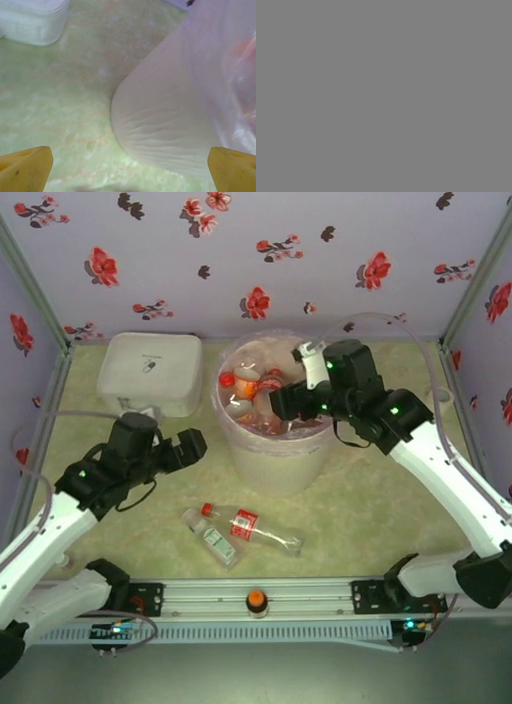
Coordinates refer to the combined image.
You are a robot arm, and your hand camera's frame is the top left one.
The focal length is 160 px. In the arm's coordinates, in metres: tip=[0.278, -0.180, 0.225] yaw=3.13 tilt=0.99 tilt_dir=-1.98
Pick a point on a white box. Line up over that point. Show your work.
White box: at (32, 20)
Where the gripper would land: (68, 151)
Error right in the image: about -0.090 m
Error up in the image: about 0.178 m
Image right, in the arm's axes = (cos(yaw), sin(yaw)) = (cos(3.13), sin(3.13)) = (-1.000, 0.012)
Image up, in the arm's axes = (-sin(yaw), cos(yaw)) = (-0.012, -1.000)
Move = error right * image right + error up * image up = -0.090 * (-1.000, 0.012) + 0.178 * (-0.012, -1.000) = (0.088, -0.179) m
Goal = tip + move = (0.278, -0.180) + (0.088, -0.179) = (0.366, -0.359) m
Length of the move = sqrt(0.088^2 + (-0.179)^2) = 0.199 m
Lined up before moving (within 0.02 m)? 0.199 >= 0.02, so no
